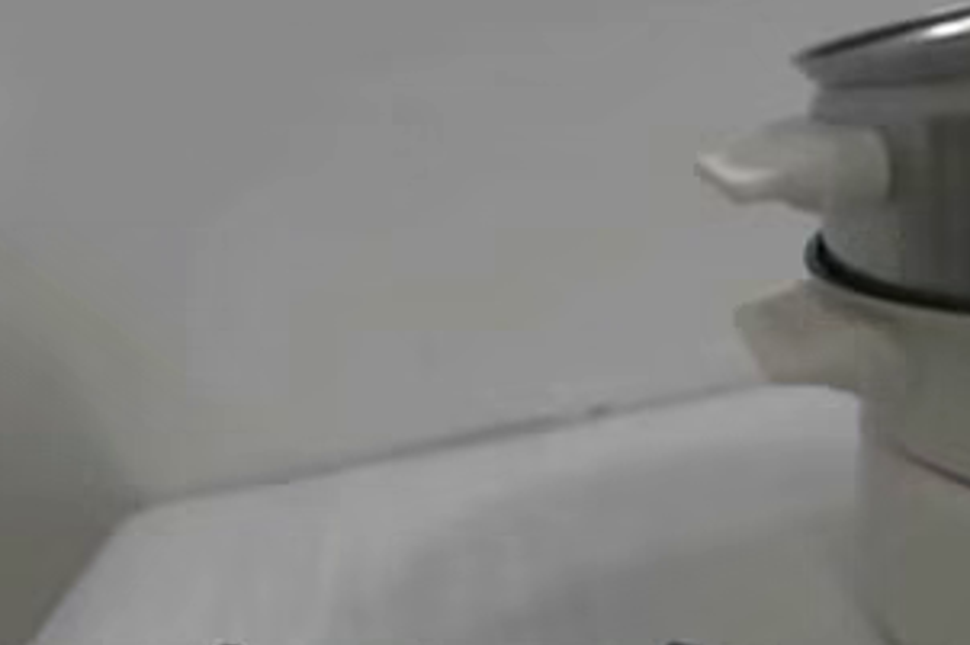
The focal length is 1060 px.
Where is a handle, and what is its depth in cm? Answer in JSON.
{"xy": [801, 162], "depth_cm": 31.5}
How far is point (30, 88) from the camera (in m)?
0.672
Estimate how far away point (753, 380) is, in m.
0.710
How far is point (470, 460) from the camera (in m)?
0.698
